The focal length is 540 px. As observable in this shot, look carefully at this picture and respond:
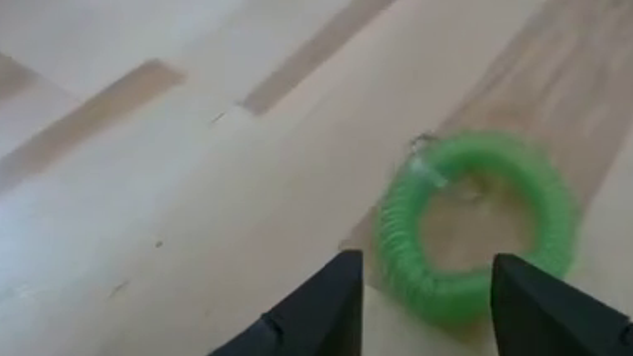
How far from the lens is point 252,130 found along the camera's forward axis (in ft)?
0.511

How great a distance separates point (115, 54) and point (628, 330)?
0.163m

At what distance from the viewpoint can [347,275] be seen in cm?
9.3

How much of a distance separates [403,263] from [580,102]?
8.4cm

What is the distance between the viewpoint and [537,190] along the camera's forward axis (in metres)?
0.134

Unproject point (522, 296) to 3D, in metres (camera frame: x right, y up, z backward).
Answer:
(0.033, -0.019, -0.083)

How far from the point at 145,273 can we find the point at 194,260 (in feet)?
0.036

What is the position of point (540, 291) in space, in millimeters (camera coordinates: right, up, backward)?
(35, -18, -81)

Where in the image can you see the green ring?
(478, 227)

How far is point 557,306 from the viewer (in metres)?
0.075

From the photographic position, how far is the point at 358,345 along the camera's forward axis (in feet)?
0.316

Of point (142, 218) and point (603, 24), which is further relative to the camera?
point (603, 24)

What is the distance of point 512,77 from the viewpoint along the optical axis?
16.7 cm

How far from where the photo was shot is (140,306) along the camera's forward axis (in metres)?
0.123

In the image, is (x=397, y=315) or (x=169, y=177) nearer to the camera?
(x=397, y=315)

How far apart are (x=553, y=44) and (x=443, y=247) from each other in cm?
9.3

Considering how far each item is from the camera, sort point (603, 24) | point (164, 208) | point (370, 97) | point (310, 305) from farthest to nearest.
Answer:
1. point (603, 24)
2. point (370, 97)
3. point (164, 208)
4. point (310, 305)

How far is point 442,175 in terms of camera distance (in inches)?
5.58
